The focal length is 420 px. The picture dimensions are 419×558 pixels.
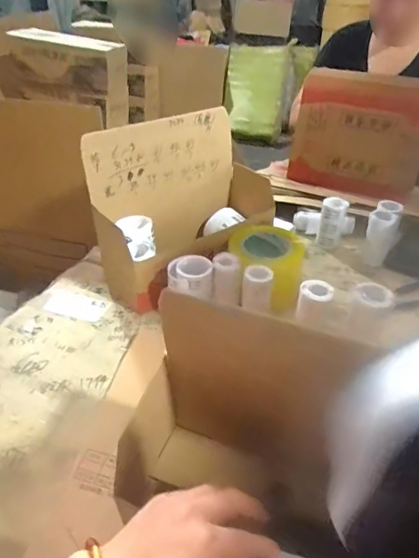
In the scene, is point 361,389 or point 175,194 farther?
point 175,194

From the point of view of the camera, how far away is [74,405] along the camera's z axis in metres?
0.552

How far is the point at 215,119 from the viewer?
75.8 centimetres

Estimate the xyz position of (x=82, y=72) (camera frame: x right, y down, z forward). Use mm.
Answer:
(-370, -602, 1208)

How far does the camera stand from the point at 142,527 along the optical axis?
1.010ft

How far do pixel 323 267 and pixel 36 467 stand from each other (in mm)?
589

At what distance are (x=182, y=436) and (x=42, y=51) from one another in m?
1.111

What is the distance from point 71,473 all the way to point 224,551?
0.820 ft

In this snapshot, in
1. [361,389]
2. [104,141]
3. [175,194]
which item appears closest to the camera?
[361,389]

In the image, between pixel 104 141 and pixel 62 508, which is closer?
pixel 62 508

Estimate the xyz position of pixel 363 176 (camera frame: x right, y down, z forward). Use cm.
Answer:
(37.8, -25.3, 102.2)

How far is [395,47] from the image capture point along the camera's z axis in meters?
1.182

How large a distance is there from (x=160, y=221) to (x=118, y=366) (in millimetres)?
283

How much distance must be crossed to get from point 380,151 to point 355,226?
24.1 centimetres

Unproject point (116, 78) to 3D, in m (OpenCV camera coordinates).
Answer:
(-0.270, -0.579, 1.201)

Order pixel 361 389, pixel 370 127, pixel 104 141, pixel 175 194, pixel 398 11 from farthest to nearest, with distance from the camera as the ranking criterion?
1. pixel 398 11
2. pixel 370 127
3. pixel 175 194
4. pixel 104 141
5. pixel 361 389

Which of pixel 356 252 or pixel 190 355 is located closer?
pixel 190 355

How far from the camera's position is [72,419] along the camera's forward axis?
1.756ft

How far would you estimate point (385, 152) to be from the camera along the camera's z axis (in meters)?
0.986

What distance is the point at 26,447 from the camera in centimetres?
50.8

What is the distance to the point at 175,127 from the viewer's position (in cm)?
71.1

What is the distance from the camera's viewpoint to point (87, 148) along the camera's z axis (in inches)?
24.84

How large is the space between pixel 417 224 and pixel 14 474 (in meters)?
1.010
